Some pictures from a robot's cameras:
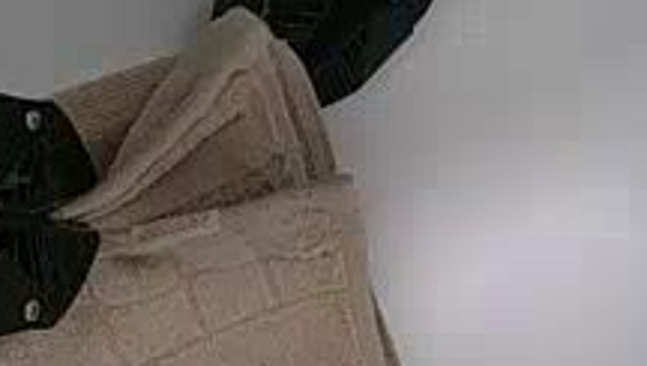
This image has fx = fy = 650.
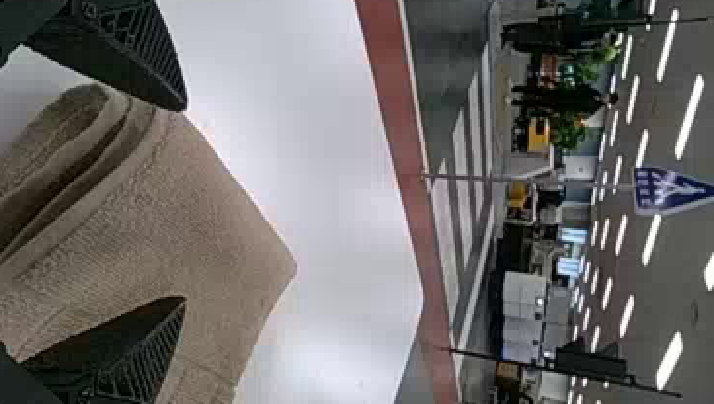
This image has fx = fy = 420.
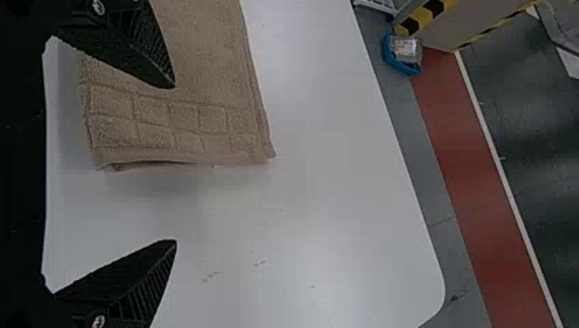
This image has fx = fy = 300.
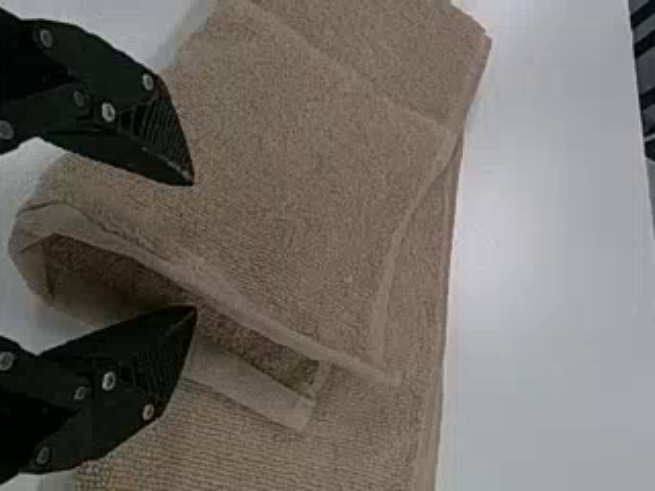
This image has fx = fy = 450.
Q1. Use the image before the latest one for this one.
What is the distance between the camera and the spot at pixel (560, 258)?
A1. It's roughly 2573 mm from the lens.

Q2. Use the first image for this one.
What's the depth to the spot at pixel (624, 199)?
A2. Close to 392 mm.

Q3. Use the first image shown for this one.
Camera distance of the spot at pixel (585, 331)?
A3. I'd say 408 mm.

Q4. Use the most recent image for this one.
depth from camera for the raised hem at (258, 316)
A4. About 195 mm.

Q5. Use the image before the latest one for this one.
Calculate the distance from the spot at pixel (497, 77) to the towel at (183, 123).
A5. Approximately 3718 mm.

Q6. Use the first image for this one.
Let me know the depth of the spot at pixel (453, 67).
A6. About 322 mm from the camera.

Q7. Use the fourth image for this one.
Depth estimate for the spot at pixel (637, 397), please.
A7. The spot at pixel (637, 397) sits about 320 mm away.

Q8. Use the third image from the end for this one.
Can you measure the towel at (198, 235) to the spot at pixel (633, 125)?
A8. My estimate is 8400 mm.

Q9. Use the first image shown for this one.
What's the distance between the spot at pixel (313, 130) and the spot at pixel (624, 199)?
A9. I get 224 mm.

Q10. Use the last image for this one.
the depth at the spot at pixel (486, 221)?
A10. I'd say 314 mm.

